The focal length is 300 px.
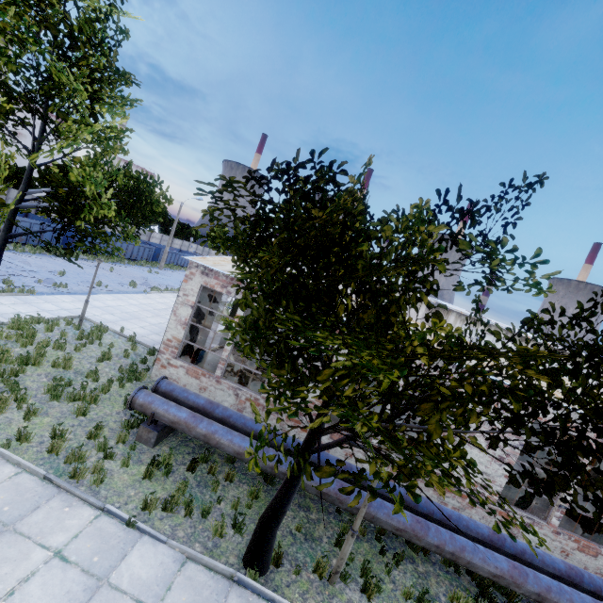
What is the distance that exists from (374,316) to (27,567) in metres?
6.91

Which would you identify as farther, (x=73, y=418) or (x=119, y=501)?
(x=73, y=418)

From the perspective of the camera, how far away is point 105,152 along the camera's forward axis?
9.44 metres

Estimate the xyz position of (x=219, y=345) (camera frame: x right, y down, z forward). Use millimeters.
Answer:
(-5007, 2661, 18312)

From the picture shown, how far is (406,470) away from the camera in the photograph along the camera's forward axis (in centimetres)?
460

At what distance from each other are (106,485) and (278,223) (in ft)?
24.1

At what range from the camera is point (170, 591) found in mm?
5320

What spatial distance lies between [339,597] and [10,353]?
12084mm

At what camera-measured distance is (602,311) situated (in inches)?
171

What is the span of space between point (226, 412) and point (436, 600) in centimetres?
691

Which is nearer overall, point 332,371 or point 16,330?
point 332,371

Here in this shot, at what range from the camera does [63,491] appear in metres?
6.34

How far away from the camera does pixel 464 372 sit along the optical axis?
3242 millimetres

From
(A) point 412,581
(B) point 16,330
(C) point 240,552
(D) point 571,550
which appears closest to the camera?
(C) point 240,552

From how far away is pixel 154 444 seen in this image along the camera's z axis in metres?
8.40

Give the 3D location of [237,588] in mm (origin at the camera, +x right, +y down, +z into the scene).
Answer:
(-1216, 5486, 5766)

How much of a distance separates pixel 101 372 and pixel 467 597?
1277 cm

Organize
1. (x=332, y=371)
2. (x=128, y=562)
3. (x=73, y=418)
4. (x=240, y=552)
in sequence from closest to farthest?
(x=332, y=371), (x=128, y=562), (x=240, y=552), (x=73, y=418)

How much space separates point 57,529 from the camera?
560cm

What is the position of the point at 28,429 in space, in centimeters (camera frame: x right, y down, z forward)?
(-682, 319, 754)

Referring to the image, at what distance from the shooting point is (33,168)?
806cm

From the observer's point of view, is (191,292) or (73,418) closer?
(73,418)

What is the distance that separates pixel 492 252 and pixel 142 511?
8.41m
